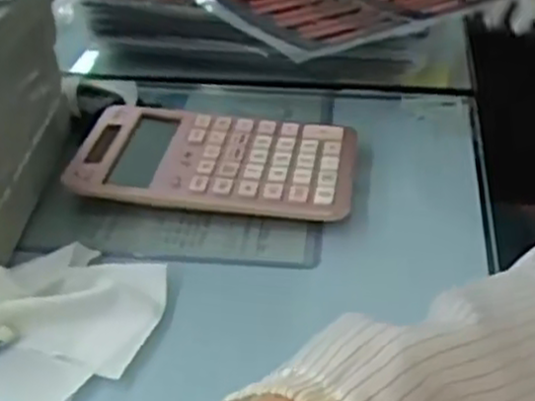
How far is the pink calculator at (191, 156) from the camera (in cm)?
50.4
